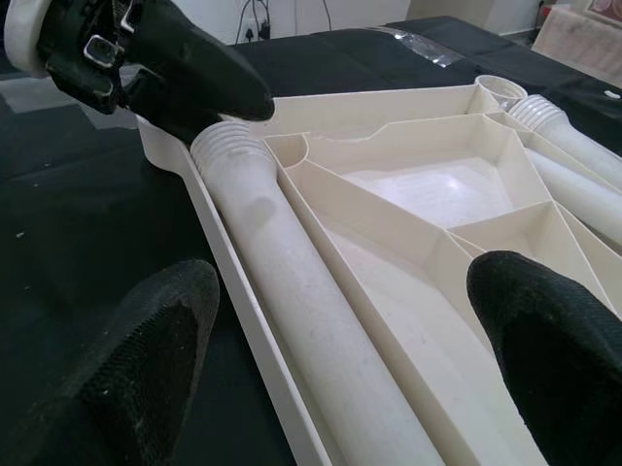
depth of the loose leg seen at (300, 320)	6.6 in
depth of the spot at (442, 52)	22.1 in
depth of the spot at (568, 374)	2.5 in
depth of the spot at (577, 303)	2.6 in
depth of the spot at (360, 374)	6.0 in
depth of the spot at (375, 153)	12.2 in
the spot at (448, 211) camera depth	11.0 in
point-to-point distance the spot at (577, 303)–the loose leg seen at (300, 320)	4.6 in
